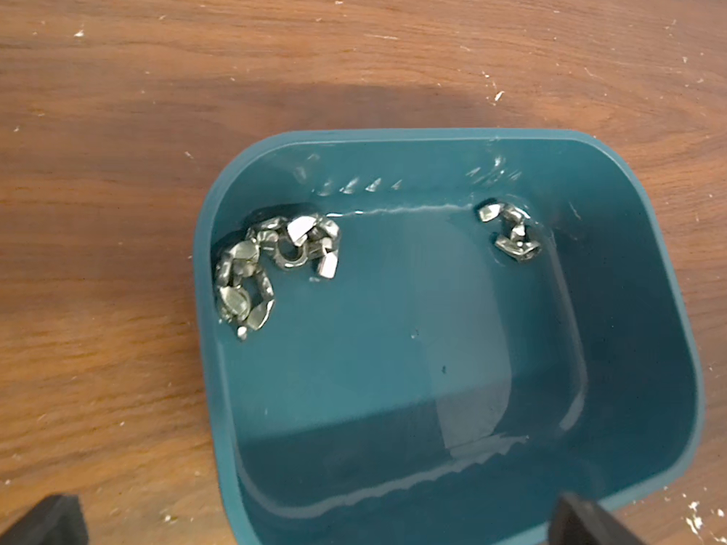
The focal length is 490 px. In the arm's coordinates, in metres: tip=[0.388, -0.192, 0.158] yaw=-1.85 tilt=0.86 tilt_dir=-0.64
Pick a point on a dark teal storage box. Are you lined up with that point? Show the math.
Dark teal storage box: at (453, 384)
Where the gripper would land if lowered straight down: (229, 466)
Offset right in the picture ~ 0.137 m
Offset up in the picture ~ 0.027 m
Picture right, in the arm's axes = (cos(yaw), sin(yaw)) = (cos(-1.85), sin(-1.85)) = (-0.276, -0.961)
Picture up, in the arm's axes = (-sin(yaw), cos(yaw)) = (0.961, -0.276)
Move = offset right * picture right + offset up * picture up = 0.137 * (-0.276, -0.961) + 0.027 * (0.961, -0.276) = (-0.012, -0.139) m
Target = tip + move = (0.388, -0.192) + (-0.012, -0.139) = (0.376, -0.331) m
Distance to move = sqrt((-0.012)**2 + (-0.139)**2) = 0.140 m
Lined up (within 0.02 m)? 0.140 >= 0.02, so no
